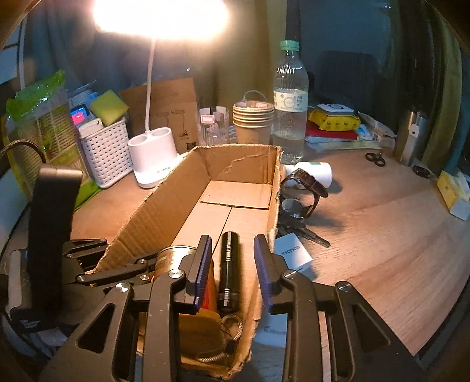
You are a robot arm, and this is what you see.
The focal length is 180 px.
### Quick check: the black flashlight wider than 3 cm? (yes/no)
no

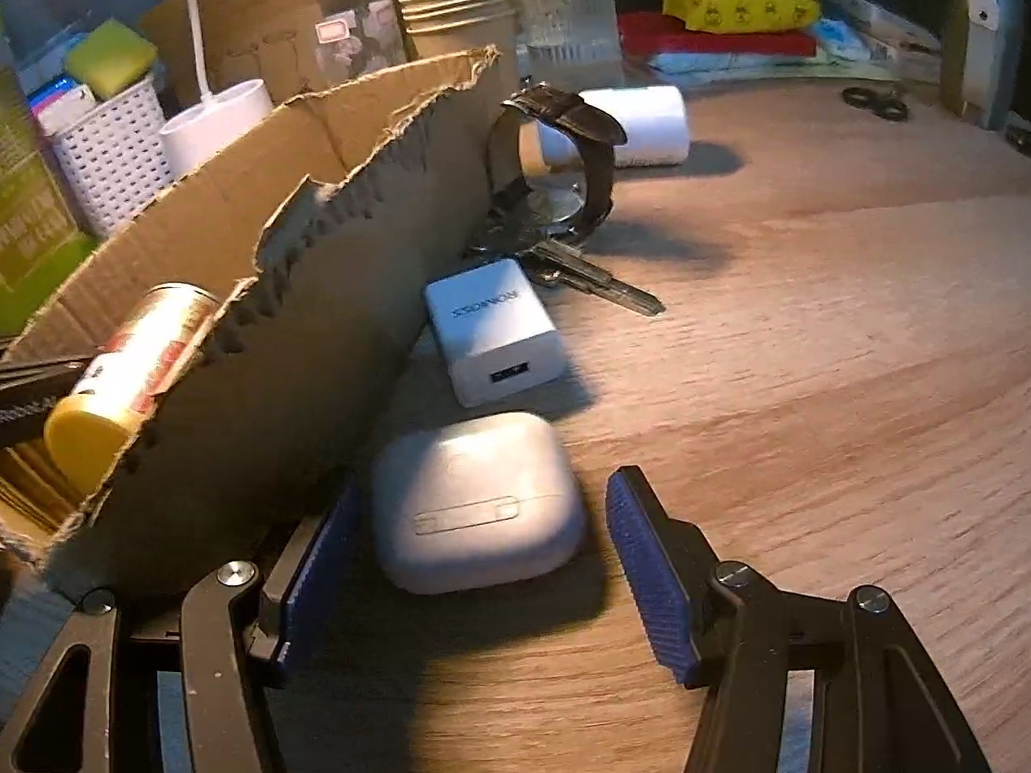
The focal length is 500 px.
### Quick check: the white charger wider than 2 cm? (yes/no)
yes

